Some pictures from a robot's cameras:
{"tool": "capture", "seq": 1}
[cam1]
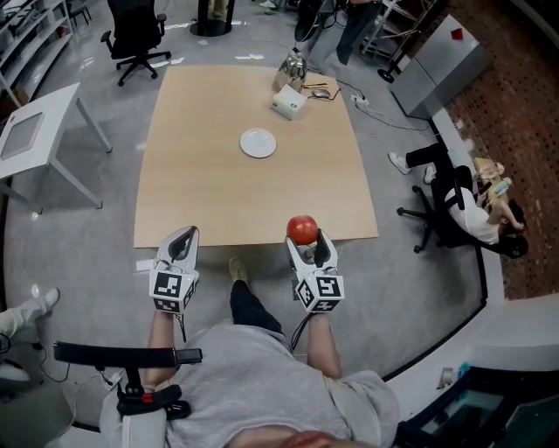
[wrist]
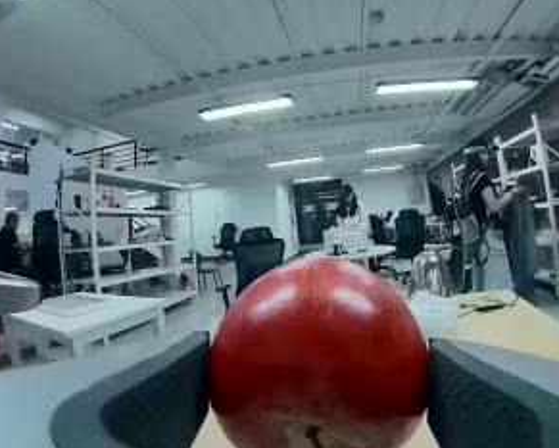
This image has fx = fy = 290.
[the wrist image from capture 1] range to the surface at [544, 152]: 219 cm.
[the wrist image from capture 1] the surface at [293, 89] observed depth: 348 cm.
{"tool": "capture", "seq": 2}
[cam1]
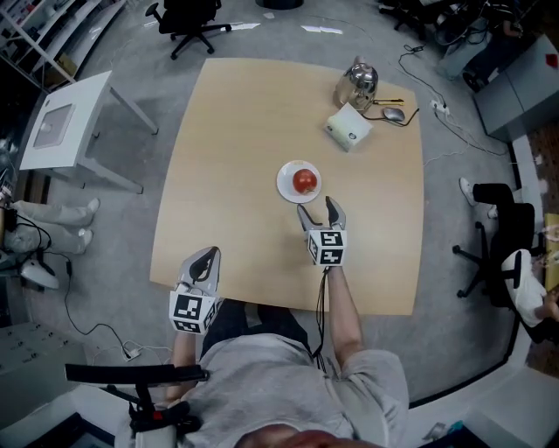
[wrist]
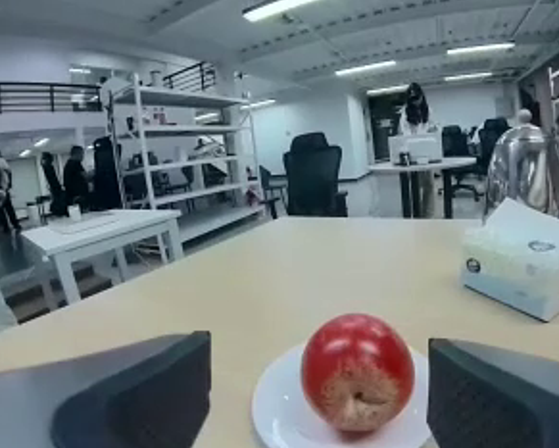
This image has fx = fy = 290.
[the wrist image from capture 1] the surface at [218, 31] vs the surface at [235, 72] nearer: The surface at [218, 31].
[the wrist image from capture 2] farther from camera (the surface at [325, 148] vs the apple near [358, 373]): The surface at [325, 148].
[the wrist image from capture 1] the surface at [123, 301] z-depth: 152 cm.
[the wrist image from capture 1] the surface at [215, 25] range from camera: 220 cm.
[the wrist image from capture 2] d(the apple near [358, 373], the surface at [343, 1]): 404 cm.
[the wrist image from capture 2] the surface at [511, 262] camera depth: 25 cm.
